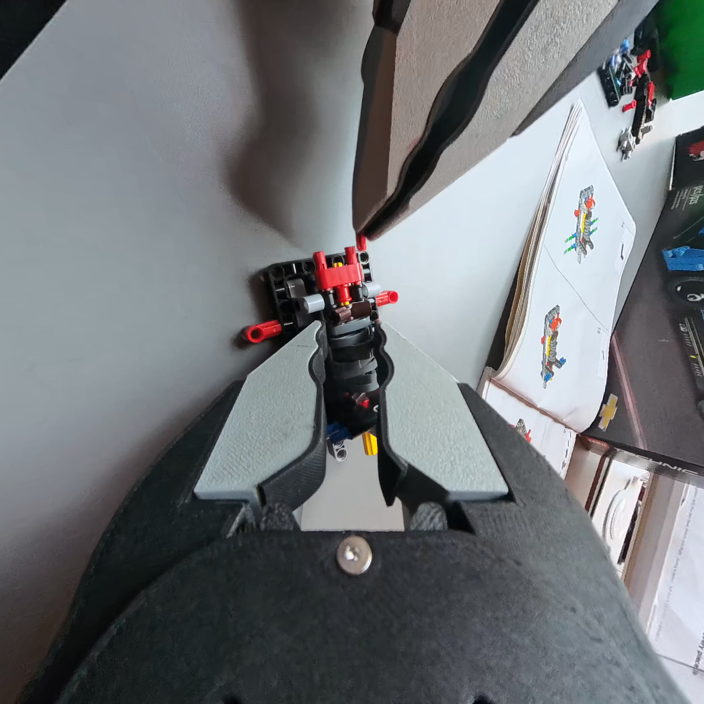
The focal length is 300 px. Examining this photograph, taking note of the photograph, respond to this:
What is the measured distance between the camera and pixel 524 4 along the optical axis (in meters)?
0.085

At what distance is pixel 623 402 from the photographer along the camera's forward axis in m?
0.322

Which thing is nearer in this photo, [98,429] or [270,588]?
[270,588]

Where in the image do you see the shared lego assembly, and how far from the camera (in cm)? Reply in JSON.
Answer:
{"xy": [335, 293], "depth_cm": 13.6}

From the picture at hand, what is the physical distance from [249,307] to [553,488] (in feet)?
0.422

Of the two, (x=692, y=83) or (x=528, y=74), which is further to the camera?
(x=692, y=83)

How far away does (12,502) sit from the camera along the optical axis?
103 millimetres

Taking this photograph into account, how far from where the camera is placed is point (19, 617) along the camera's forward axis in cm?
10.7

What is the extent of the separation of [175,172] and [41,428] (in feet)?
0.351

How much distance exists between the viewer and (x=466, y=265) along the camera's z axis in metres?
0.213

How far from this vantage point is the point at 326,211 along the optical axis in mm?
153

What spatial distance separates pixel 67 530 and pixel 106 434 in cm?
3.7

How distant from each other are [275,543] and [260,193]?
13.8cm

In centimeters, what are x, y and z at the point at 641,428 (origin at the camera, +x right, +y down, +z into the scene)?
(29.5, 7.8, 30.1)

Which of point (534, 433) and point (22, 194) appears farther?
point (534, 433)

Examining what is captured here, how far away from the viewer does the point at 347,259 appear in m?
0.136

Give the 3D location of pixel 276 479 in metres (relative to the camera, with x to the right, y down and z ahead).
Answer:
(-0.017, 0.028, 0.065)

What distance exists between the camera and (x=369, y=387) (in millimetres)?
139
